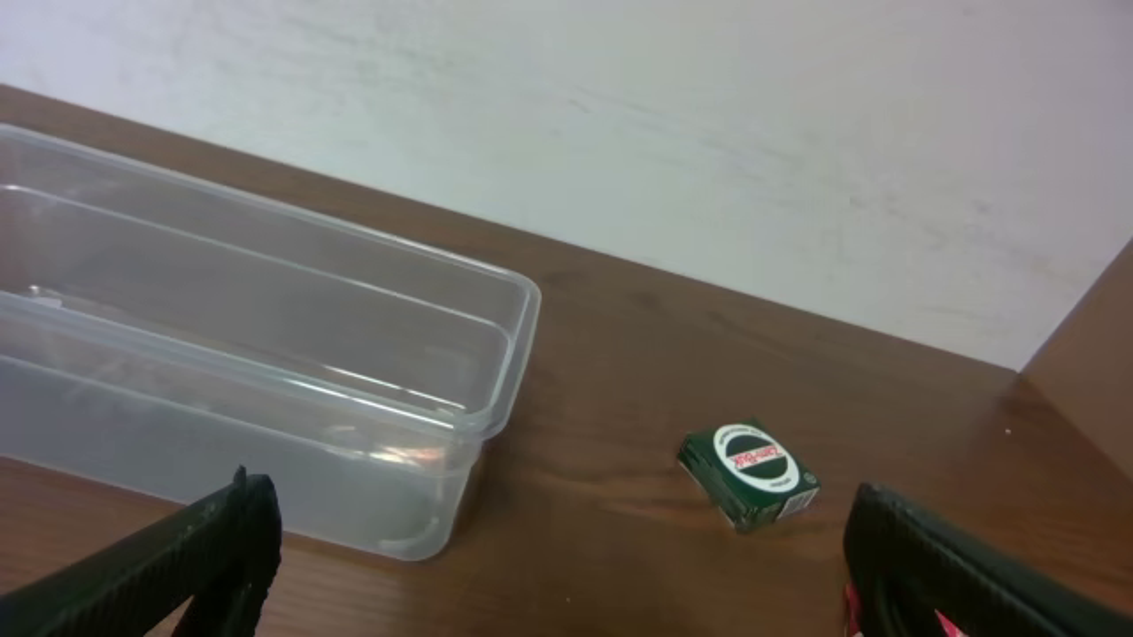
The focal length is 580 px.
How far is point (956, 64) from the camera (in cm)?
50.7
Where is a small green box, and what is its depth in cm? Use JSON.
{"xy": [756, 483], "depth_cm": 33.5}
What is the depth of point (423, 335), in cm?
33.0
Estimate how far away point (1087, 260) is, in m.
0.59
